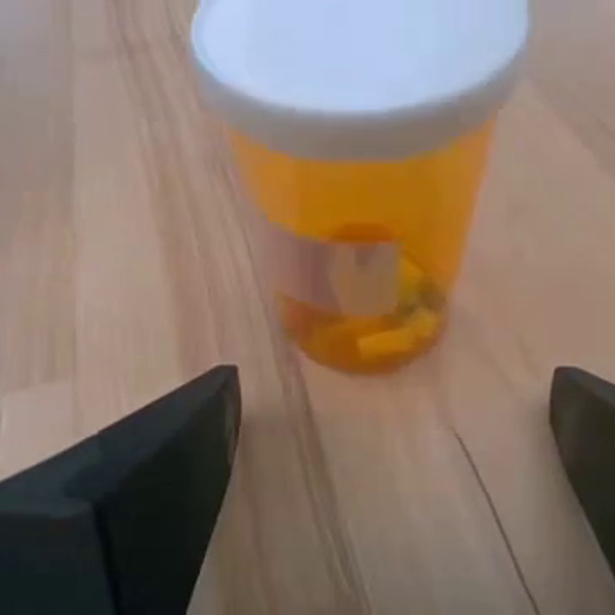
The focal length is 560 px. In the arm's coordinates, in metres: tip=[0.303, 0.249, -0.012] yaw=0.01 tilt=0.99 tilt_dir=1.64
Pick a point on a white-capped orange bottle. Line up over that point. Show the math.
White-capped orange bottle: pixel (356, 86)
Where the gripper would land: (403, 413)
Offset right in the image ≈ -0.004 m
Offset up in the image ≈ 0.013 m
Image right, in the arm's axes = (cos(yaw), sin(yaw)) = (cos(0.01), sin(0.01)) = (1.000, 0.010)
Image up, in the arm's axes = (-sin(yaw), cos(yaw)) = (-0.010, 1.000)
Move = offset right * image right + offset up * image up = -0.004 * (1.000, 0.010) + 0.013 * (-0.010, 1.000) = (-0.004, 0.013) m
Target = tip + move = (0.303, 0.249) + (-0.004, 0.013) = (0.299, 0.262) m
Distance to move = sqrt((-0.004)^2 + 0.013^2) = 0.014 m
Lined up already (within 0.02 m)? 0.014 < 0.02, so yes
